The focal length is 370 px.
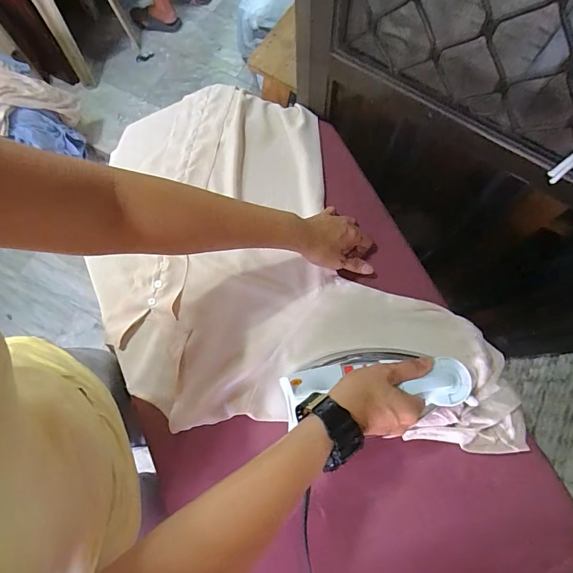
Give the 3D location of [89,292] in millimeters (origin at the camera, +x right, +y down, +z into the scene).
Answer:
(-739, 23, 1391)

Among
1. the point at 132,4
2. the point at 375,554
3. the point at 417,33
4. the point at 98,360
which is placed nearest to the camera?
the point at 375,554

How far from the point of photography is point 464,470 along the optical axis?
0.47 meters

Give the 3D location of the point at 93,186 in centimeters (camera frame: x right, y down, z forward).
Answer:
(-16.2, -8.4, 31.1)

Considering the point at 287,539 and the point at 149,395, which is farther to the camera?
the point at 149,395

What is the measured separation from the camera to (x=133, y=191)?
1.131 ft

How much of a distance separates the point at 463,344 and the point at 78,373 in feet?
1.62

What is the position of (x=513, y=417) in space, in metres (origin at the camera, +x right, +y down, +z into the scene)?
(0.289, 0.167, 0.471)

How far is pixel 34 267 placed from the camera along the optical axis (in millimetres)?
1429

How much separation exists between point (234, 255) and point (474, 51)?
0.43 meters

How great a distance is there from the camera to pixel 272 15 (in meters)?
1.30

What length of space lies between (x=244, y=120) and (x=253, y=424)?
19.38 inches

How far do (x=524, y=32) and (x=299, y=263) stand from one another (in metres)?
0.39

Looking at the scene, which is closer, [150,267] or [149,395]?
[149,395]

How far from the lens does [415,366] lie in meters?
0.39

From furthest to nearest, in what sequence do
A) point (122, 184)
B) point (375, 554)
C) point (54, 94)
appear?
point (54, 94) > point (375, 554) > point (122, 184)

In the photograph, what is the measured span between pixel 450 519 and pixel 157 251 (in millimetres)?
468

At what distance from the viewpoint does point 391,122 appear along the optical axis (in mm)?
579

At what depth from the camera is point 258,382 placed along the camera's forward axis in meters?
0.51

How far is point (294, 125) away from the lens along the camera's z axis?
606 millimetres

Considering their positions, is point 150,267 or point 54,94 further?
point 54,94

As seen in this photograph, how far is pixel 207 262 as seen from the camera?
56.3 cm

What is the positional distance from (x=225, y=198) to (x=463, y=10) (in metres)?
0.38
